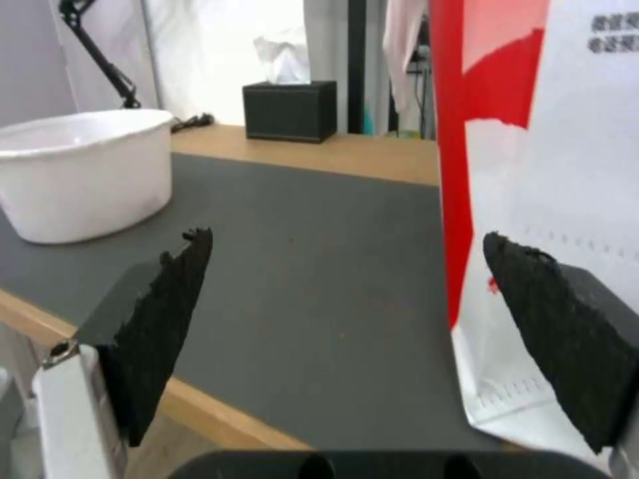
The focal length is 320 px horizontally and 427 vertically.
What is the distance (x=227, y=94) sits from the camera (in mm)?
962

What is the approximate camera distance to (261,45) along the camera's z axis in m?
0.78

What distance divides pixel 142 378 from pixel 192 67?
106.2 centimetres

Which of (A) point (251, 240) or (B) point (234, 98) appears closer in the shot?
(A) point (251, 240)

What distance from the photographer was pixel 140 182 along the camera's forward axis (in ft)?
1.38

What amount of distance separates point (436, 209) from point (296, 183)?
0.764 feet

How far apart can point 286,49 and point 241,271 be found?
54.9 cm

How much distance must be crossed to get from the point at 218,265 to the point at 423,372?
0.25 meters

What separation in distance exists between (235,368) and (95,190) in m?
0.27

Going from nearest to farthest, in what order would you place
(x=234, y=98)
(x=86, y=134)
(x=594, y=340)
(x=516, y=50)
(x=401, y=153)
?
(x=594, y=340), (x=516, y=50), (x=86, y=134), (x=401, y=153), (x=234, y=98)

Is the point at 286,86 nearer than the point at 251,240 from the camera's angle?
No

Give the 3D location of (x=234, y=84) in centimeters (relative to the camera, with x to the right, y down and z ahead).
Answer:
(-25.0, -34.0, 94.1)

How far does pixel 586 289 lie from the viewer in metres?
0.09

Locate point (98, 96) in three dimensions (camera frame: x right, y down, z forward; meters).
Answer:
(-0.793, -0.385, 1.148)

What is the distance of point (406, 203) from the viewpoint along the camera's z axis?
475 mm

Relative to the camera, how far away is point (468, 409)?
20.7cm

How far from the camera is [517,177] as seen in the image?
0.17m

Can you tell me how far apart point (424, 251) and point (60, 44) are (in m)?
1.39

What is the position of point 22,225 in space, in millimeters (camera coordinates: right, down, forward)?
(-380, -15, 411)

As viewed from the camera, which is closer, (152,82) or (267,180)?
(267,180)

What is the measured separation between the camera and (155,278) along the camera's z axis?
3.48 inches

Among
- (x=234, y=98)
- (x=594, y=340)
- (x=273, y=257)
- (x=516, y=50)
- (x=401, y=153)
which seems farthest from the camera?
(x=234, y=98)

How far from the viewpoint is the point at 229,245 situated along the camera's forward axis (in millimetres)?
411
